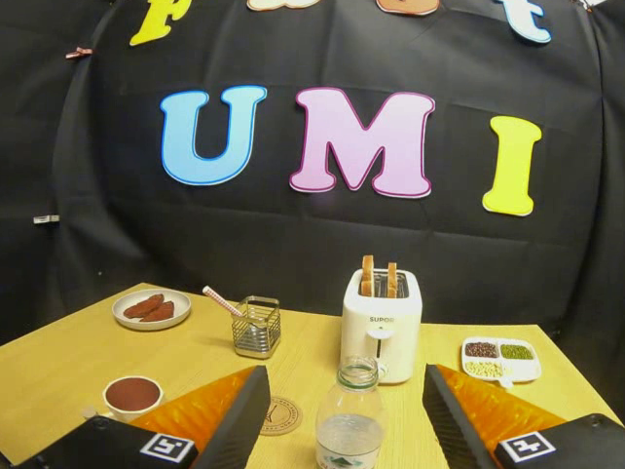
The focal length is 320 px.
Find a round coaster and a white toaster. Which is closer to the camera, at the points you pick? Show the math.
Round coaster: at (284, 415), depth: about 35.9 cm
White toaster: at (379, 318), depth: about 43.8 cm
Depths: 35.9 < 43.8
Closer to the camera: round coaster
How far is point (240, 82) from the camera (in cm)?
72.2
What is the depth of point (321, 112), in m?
0.730
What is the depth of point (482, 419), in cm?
8.7
